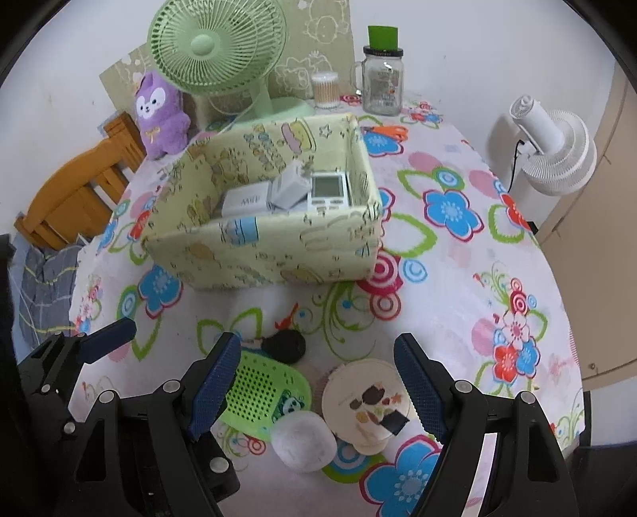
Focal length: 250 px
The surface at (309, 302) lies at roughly 23.3 centimeters from the camera.
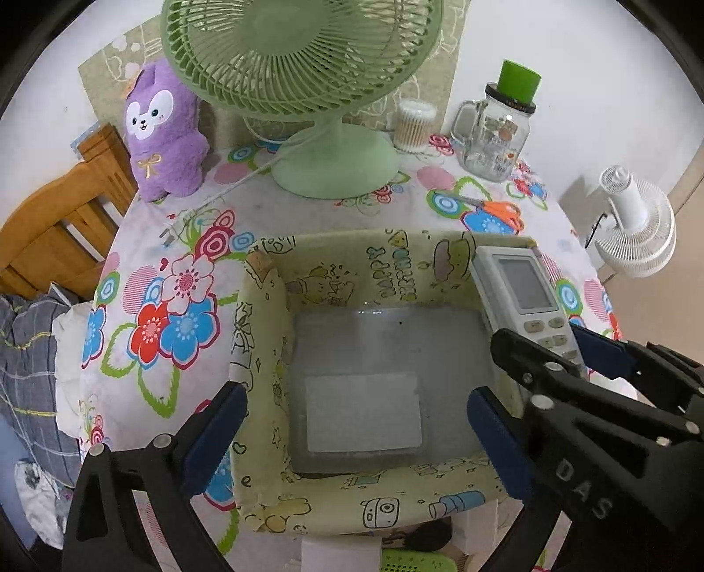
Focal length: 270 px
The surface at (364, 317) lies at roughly 22.8 centimeters from the camera.
